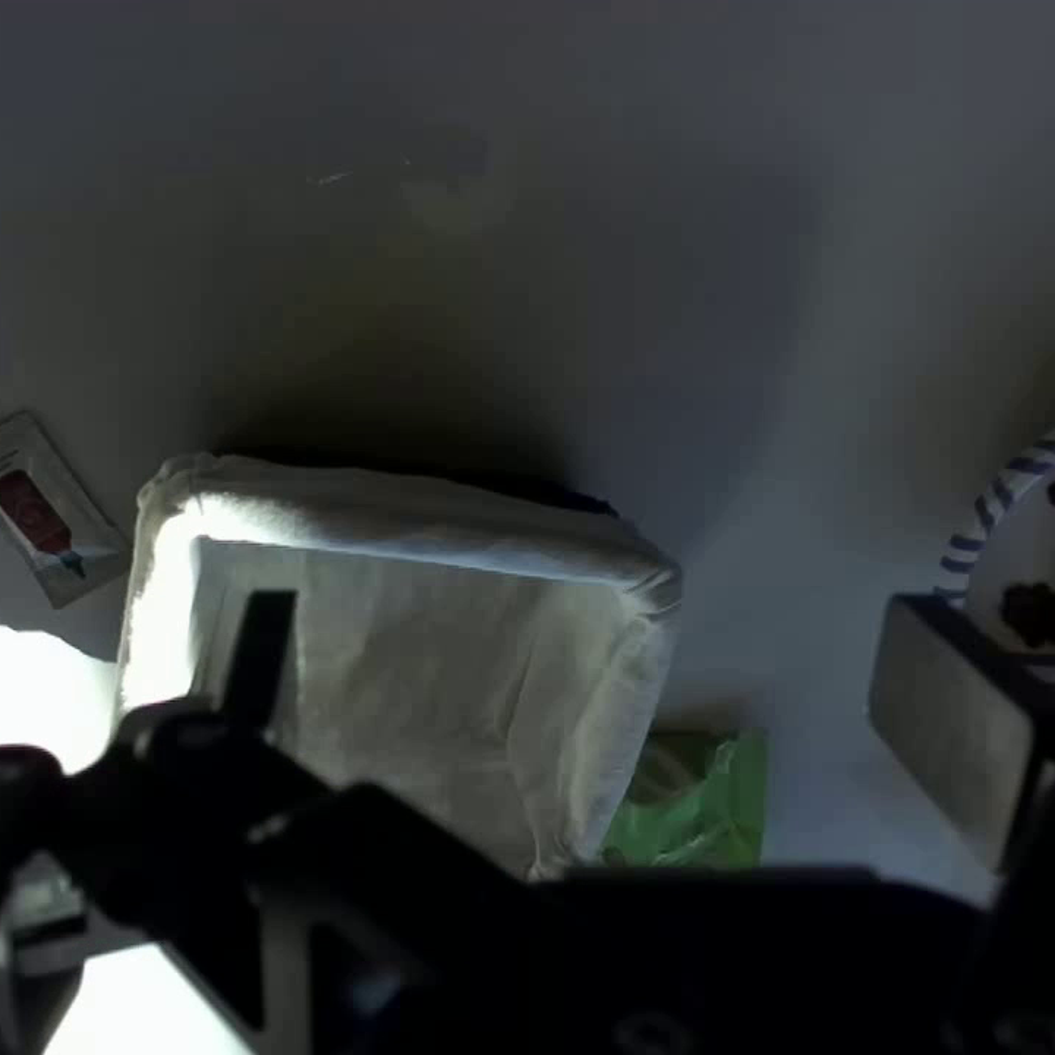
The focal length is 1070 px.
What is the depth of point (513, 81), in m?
0.364
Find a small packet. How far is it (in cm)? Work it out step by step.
Location: (41, 507)
Endpoints: (6, 535), (77, 484)
Size in the image = sqrt((77 - 6)^2 + (535 - 484)^2) = 87 px
Real size: about 3.5 cm
Distance = focal length * real size / size in the image = 1070 * 3.5 / 87 = 43.0 cm
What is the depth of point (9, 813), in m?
0.101
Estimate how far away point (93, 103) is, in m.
0.360
